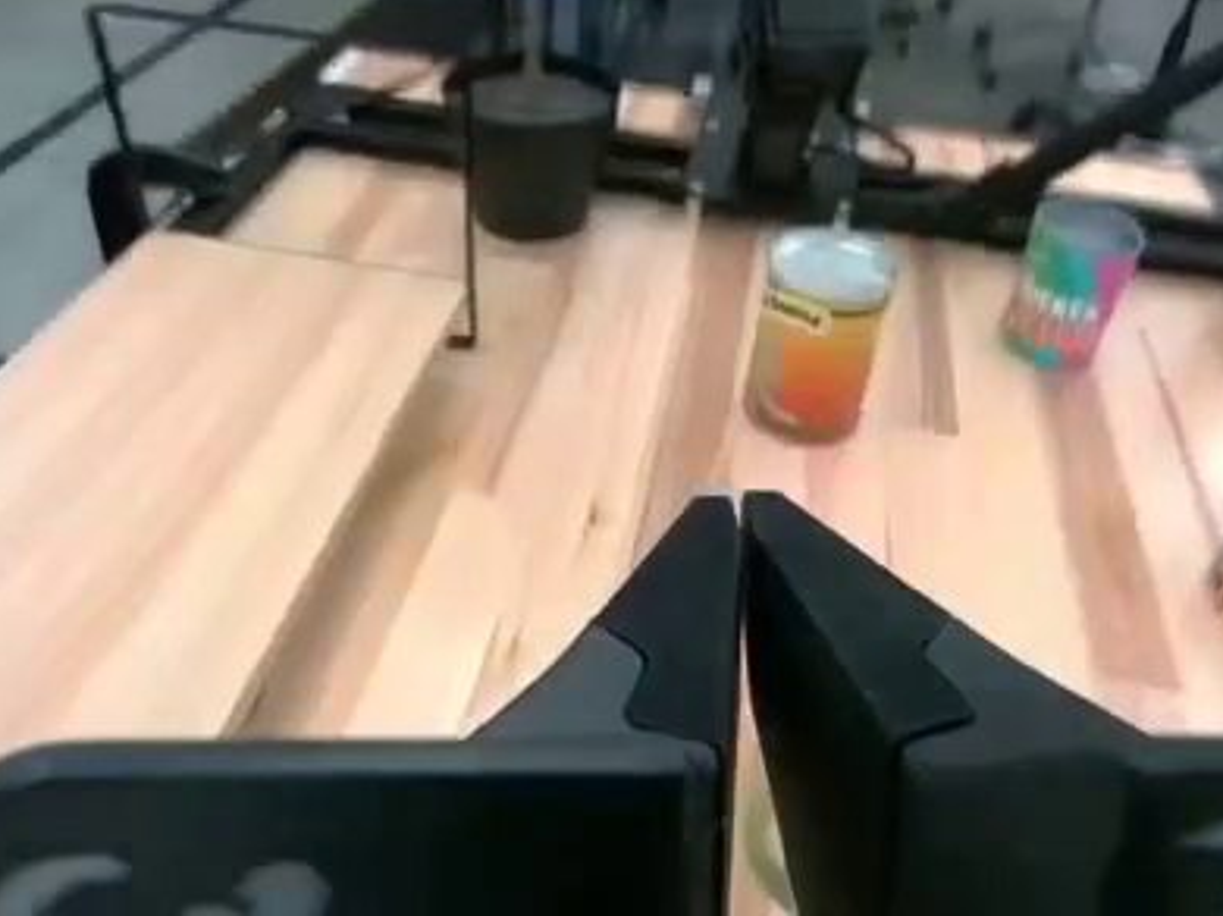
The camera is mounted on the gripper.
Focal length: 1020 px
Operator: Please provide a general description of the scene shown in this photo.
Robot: The photo shows a wooden work surface viewed from behind a dark gripper, whose two fingers meet near the centre of the lower part of the image. Some colourful cylindrical containers stand on the surface, and a dark cylindrical object is near the back. Black frame parts and a blurry background are visible beyond the surface.
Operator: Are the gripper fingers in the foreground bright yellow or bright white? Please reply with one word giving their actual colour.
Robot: Black
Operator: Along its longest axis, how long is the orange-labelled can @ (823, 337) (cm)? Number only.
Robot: 11.6
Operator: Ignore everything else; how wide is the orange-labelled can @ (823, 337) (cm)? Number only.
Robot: 6.1
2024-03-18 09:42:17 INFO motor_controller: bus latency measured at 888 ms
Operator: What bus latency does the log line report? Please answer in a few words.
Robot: 888 ms
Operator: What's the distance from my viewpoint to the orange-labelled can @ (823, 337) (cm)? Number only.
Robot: 51.9
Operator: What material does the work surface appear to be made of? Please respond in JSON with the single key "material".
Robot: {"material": "wood"}
